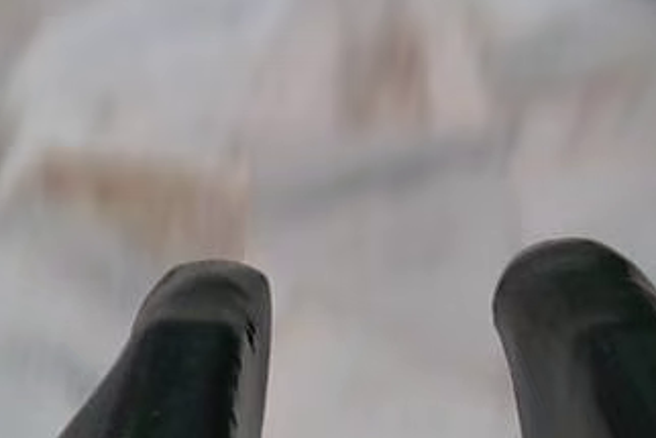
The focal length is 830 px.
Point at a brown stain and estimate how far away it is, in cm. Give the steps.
Position in the image: (174, 212)
Edge pixels: (35, 182), (246, 229)
Apparent span = sqrt((246 - 35)^2 + (229 - 182)^2) = 216 px
Physical span: about 25.5 cm
Distance = focal length * physical span / apparent span = 830 * 25.5 / 216 = 98.0 cm
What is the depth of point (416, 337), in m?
0.863
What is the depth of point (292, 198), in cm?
95.0
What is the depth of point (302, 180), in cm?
96.5
